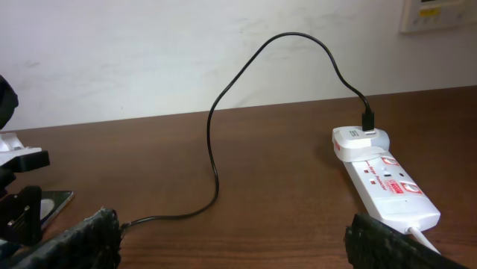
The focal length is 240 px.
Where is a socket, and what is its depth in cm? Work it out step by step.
Position in the image: (384, 183)
Edge pixels: (362, 161), (416, 227)
Span in pixels = √((416 - 362)² + (227 - 161)²) = 85 px
Actual span ≈ 9.9 cm
Depth = focal length · actual span / span in pixels = 240 · 9.9 / 85 = 28.0 cm
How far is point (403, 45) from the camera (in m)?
0.544
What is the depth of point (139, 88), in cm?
62.2
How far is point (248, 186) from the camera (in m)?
0.360
